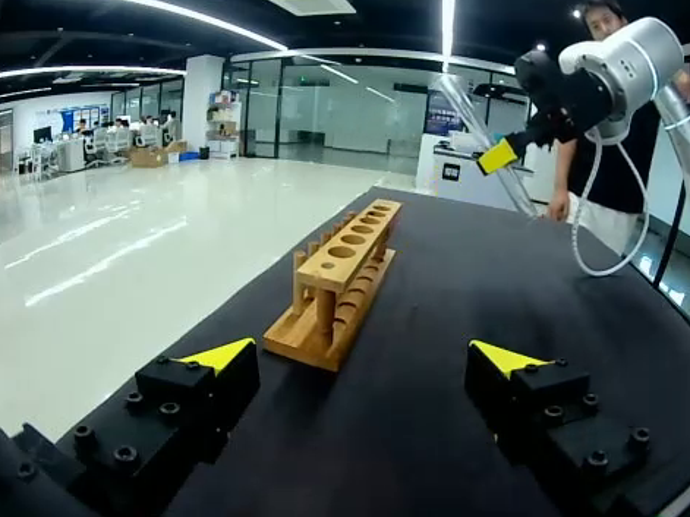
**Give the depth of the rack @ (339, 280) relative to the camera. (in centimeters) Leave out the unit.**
21.7

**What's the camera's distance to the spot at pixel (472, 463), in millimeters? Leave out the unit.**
158

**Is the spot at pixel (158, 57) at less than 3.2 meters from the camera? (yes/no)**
no

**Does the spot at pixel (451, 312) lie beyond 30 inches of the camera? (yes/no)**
no

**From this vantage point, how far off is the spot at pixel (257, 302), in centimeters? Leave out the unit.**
33.1

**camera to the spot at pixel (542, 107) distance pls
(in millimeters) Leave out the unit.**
269

